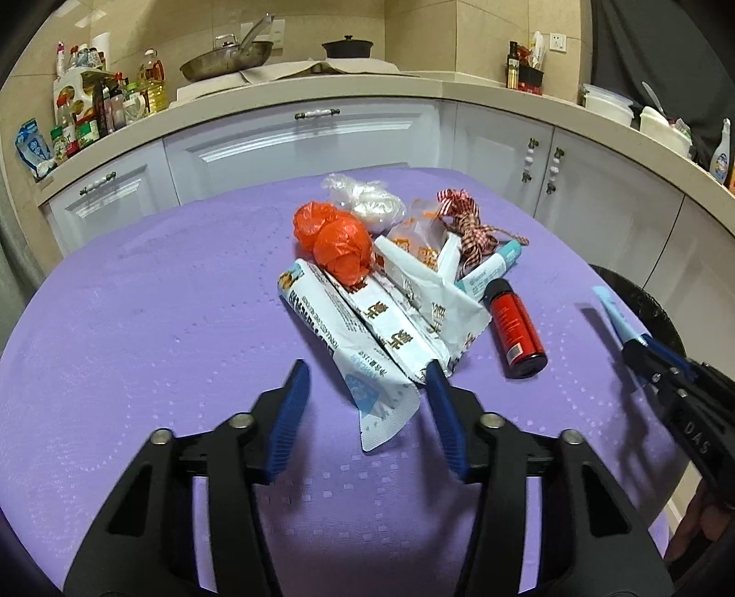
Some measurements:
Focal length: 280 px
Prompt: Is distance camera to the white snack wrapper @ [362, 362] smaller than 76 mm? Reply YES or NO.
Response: NO

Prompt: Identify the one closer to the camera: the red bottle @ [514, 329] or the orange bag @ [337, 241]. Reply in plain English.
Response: The red bottle is closest.

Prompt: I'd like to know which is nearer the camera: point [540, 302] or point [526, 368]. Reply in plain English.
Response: Point [526, 368], it seems.

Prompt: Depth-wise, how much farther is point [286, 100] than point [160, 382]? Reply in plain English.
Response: Point [286, 100] sits 399 mm further back.

